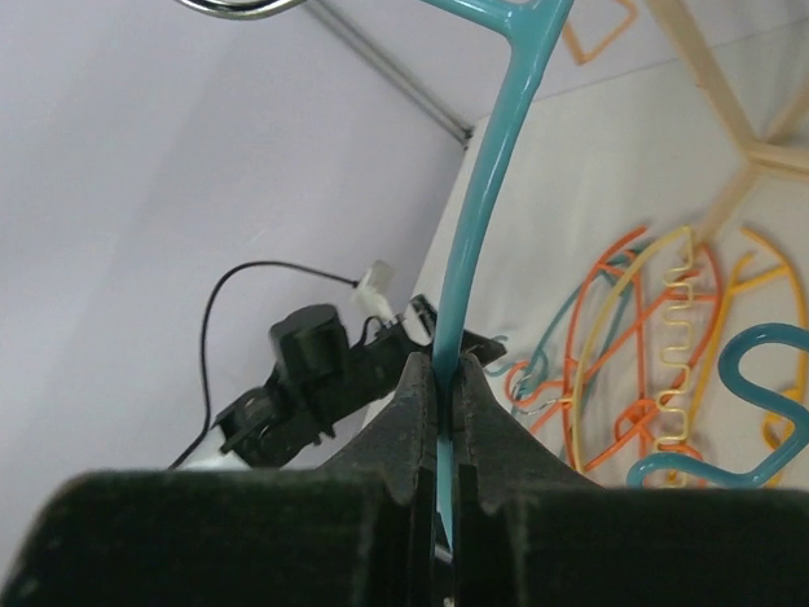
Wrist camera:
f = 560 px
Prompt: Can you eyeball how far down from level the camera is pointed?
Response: Approx. 33°

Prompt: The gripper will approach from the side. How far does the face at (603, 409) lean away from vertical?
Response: Approx. 90°

